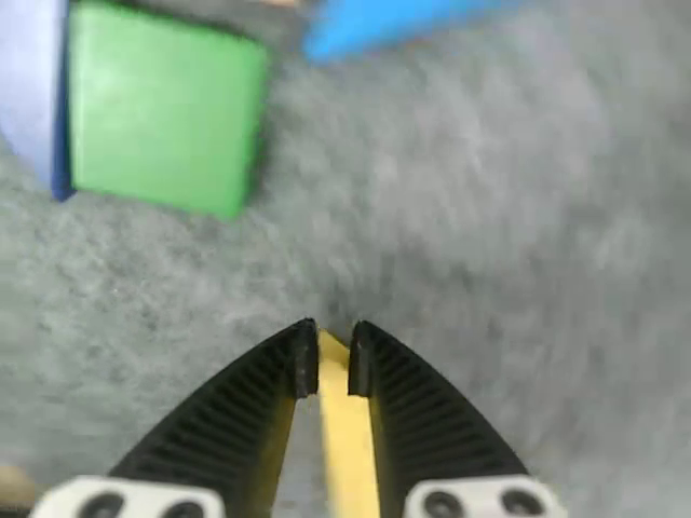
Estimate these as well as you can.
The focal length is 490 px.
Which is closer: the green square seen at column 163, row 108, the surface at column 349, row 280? green square seen at column 163, row 108
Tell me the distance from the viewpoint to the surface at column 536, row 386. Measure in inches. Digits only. 5.5
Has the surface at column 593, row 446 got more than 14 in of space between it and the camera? No
